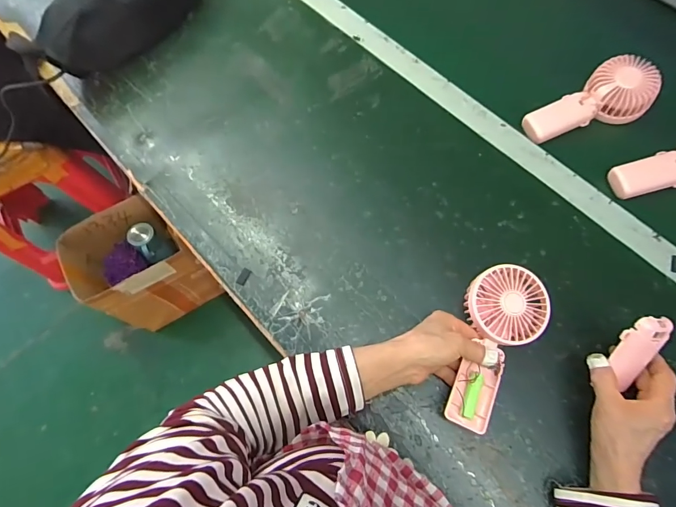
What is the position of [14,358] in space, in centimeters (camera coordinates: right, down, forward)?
(-97.0, 31.6, 118.1)

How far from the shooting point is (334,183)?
553 mm

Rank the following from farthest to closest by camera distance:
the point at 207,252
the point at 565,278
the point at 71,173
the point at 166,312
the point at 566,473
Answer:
the point at 166,312 → the point at 71,173 → the point at 207,252 → the point at 565,278 → the point at 566,473

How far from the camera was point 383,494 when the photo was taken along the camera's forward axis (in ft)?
0.905

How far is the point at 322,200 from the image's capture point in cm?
54.6

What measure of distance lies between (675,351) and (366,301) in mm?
373

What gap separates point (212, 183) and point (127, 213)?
2.064ft

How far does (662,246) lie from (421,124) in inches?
14.04

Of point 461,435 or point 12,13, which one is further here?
point 12,13

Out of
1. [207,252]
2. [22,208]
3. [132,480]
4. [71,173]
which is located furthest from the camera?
[22,208]

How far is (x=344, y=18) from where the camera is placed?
65.8 cm

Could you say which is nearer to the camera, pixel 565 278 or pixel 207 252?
pixel 565 278

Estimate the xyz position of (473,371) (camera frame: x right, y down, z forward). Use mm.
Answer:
(149, 130, 416)

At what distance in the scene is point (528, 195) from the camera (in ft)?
1.671

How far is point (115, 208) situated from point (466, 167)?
36.11 inches

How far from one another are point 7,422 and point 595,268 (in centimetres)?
149.0

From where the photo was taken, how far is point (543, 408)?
42.3 centimetres

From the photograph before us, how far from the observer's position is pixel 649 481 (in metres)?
0.372

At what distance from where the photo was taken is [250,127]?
1.956ft

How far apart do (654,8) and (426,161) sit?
1.692 ft

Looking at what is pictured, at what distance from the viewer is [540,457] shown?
15.92 inches

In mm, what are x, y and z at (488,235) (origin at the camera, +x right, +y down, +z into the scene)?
(199, -24, 506)

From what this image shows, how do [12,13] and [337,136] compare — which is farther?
[12,13]
